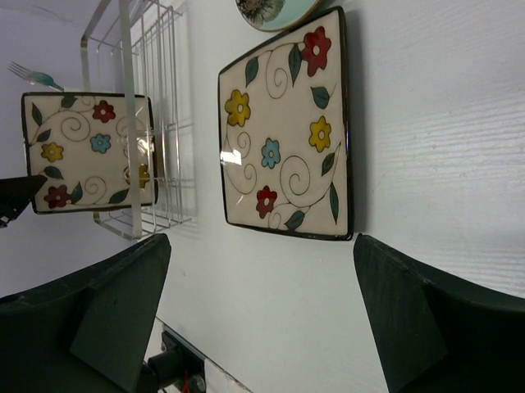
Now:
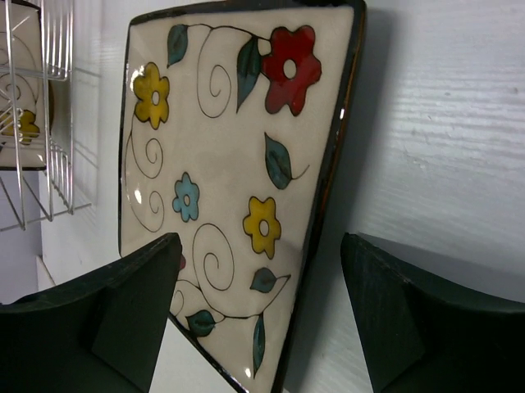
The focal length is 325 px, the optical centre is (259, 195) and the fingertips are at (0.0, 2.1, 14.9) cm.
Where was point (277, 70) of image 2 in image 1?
[310, 53]
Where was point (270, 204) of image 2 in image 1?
[322, 119]
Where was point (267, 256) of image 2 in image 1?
[327, 147]
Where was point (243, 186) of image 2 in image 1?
[304, 122]
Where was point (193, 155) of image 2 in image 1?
[270, 125]
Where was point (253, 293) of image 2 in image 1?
[324, 176]
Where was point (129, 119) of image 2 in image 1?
[224, 127]
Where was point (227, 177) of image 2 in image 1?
[294, 123]
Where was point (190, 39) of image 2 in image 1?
[260, 63]
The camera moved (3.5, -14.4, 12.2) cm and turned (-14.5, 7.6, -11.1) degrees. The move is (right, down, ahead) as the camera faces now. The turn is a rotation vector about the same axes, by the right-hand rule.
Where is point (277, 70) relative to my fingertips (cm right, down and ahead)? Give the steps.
In image 1: (310, 53)
Lens distortion: small
With the camera's turn undone = (310, 53) rotated by (14.5, -7.6, 11.1) degrees = (310, -44)
Shift in y = -44 - 70 = -114 px
Pixels from centre = -44 - 195 = -239 px
Depth = (focal length · move down - pixels from centre · move ahead) / shift = (325 · (-14.4) - (-239) · 12.2) / (-114) = (-4680 - (-2915.8)) / (-114) = -1764.2 / (-114) = 15.5 cm
Right of the camera = (x - centre x) · depth / focal length = (277 - 259) · 15.5 / 325 = 0.9 cm
Down from the camera = (y - centre y) · depth / focal length = (70 - 195) · 15.5 / 325 = -6.0 cm
From the fingertips = (right, down, depth) - fingertips = (0.9, -6.0, 15.5) - (0.0, 2.1, 14.9) = (0.9, -8.1, 0.6) cm
Is that point where the fingertips would close? no
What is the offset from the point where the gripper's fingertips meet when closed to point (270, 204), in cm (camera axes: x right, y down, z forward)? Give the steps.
In image 1: (322, 119)
Lens distortion: small
With the camera's turn undone = (322, 119) rotated by (14.5, -7.6, 11.1) degrees = (305, 39)
Shift in y = 39 - 204 = -165 px
Pixels from centre = 39 - 195 = -156 px
Depth = (focal length · move down - pixels from centre · move ahead) / shift = (325 · (-14.4) - (-156) · 12.2) / (-165) = (-4680 - (-1903.2)) / (-165) = -2776.8 / (-165) = 16.8 cm
Right of the camera = (x - centre x) · depth / focal length = (270 - 259) · 16.8 / 325 = 0.6 cm
Down from the camera = (y - centre y) · depth / focal length = (204 - 195) · 16.8 / 325 = 0.5 cm
From the fingertips = (right, down, depth) - fingertips = (0.6, 0.5, 16.8) - (0.0, 2.1, 14.9) = (0.6, -1.6, 1.9) cm
Is that point where the fingertips would close? no
